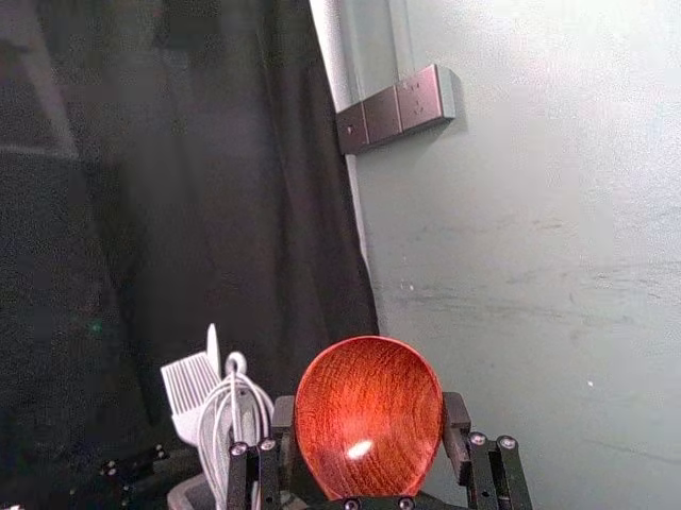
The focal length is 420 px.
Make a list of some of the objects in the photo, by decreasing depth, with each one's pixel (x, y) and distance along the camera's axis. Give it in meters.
- black curtain: [203, 181], 0.812 m
- wall power socket: [420, 101], 0.717 m
- white whisk: [237, 409], 0.258 m

